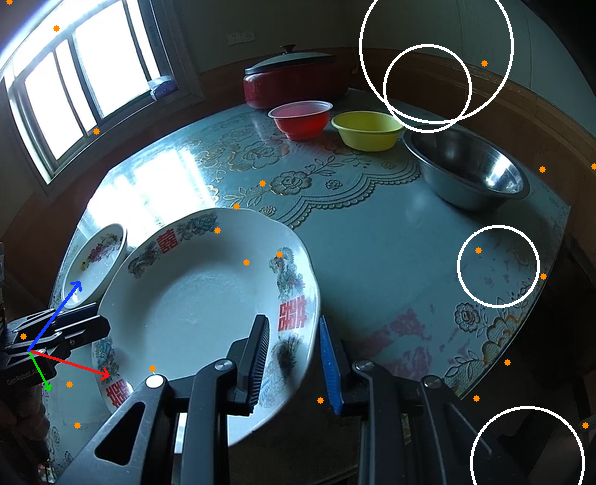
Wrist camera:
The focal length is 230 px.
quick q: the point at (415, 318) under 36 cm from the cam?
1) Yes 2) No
1)
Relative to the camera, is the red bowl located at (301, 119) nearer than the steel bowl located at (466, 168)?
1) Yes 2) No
2)
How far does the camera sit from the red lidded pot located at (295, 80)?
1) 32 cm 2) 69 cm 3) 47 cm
3)
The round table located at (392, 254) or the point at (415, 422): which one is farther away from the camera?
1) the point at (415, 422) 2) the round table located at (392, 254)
2)
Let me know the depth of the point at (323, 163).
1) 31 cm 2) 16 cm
1)
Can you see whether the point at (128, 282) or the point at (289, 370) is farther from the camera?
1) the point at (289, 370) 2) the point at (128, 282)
2)
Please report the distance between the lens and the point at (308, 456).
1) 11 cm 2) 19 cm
1)
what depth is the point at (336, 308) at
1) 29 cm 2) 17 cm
2)
